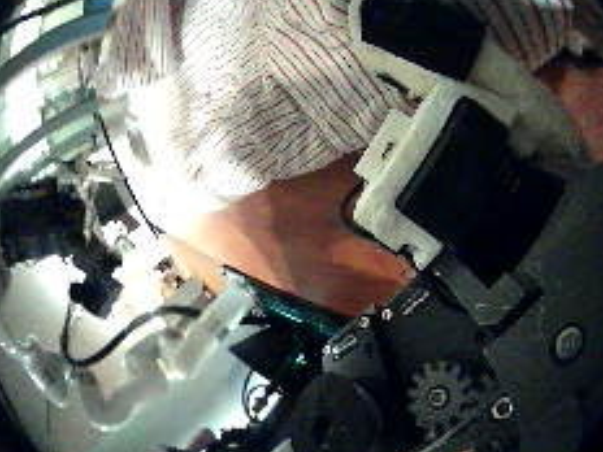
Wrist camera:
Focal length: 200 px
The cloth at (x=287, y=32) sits 0.076 m from the camera.
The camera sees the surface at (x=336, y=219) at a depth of 0.151 m.
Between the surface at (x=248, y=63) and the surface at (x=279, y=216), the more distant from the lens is the surface at (x=279, y=216).
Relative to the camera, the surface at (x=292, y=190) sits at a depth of 0.158 m.
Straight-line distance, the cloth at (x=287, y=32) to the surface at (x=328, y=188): 0.102 m.
